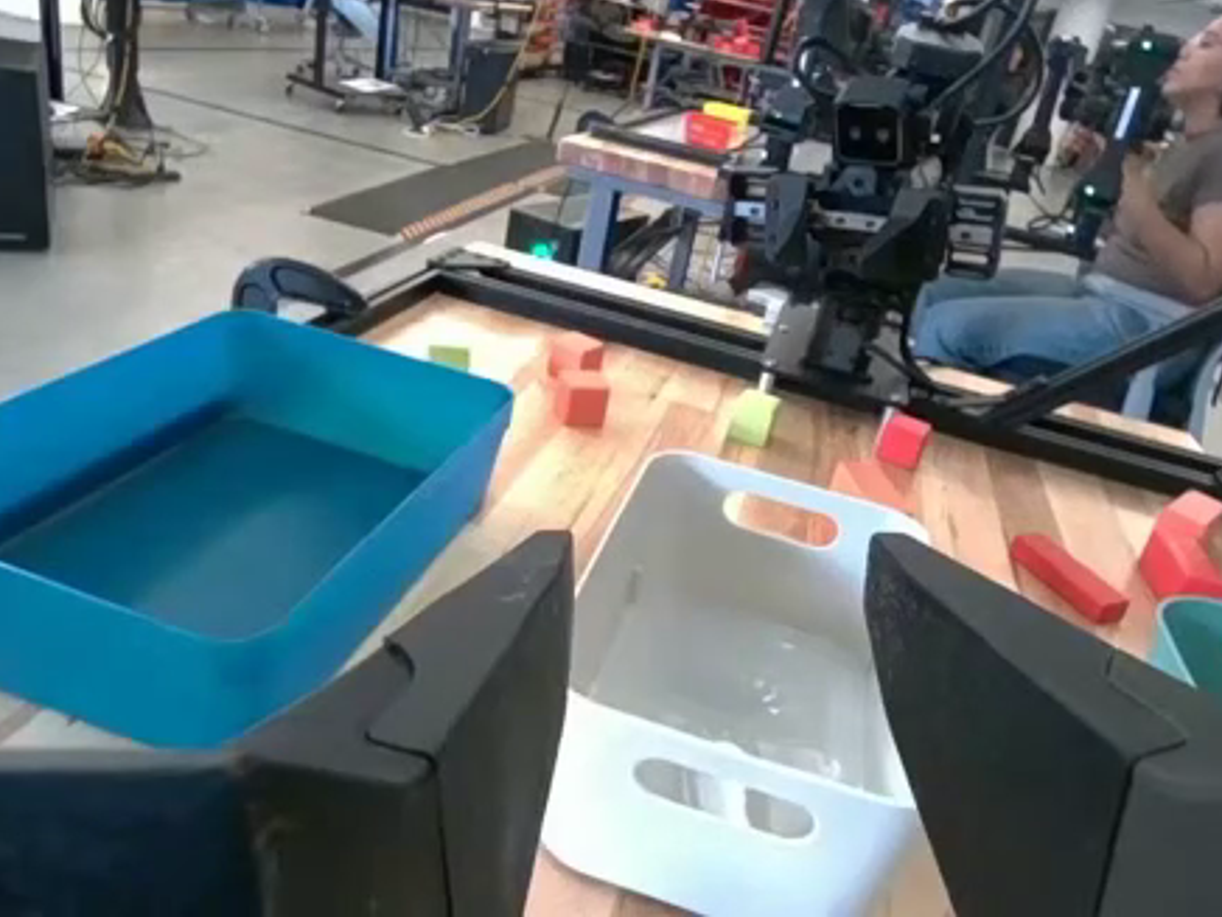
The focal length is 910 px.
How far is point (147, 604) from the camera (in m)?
0.389
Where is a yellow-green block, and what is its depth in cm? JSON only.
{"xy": [755, 408], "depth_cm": 69.2}
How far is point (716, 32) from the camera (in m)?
4.128
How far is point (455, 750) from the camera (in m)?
0.063
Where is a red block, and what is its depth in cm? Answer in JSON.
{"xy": [1035, 553], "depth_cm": 57.6}
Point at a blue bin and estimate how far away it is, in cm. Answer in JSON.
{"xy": [138, 542], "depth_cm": 42.3}
